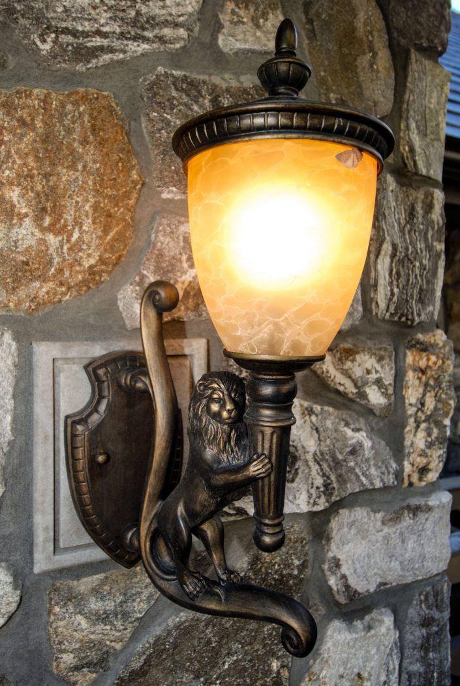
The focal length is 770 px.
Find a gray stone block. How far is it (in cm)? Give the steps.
Position in the image: (329, 460)
Edge pixels: (226, 509), (378, 438)
Size in the image = sqrt((378 - 226)^2 + (509 - 438)^2) = 168 px
Physical size ≈ 16.9 cm
Depth = focal length * physical size / size in the image = 770 * 16.9 / 168 = 77.5 cm
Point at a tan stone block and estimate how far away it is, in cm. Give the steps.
Position in the image: (428, 406)
Edge pixels: (422, 484), (433, 332)
Size in the image = sqrt((433 - 422)^2 + (484 - 332)^2) = 152 px
Physical size ≈ 16.8 cm
Depth = focal length * physical size / size in the image = 770 * 16.8 / 152 = 85.1 cm
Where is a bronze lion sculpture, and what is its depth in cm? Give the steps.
Position in the image: (211, 479)
Edge pixels: (188, 596), (229, 374)
Size in the image = sqrt((229 - 188)^2 + (596 - 374)^2) = 226 px
Physical size ≈ 18.2 cm
Depth = focal length * physical size / size in the image = 770 * 18.2 / 226 = 62.0 cm
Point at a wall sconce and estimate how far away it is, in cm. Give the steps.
Position in the image: (263, 322)
Edge pixels: (162, 591), (291, 24)
Size in the image = sqrt((291 - 162)^2 + (591 - 24)^2) = 581 px
Physical size ≈ 44.0 cm
Depth = focal length * physical size / size in the image = 770 * 44.0 / 581 = 58.3 cm
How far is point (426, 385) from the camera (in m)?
0.84
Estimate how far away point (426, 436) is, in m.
0.84
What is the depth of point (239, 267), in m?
0.56
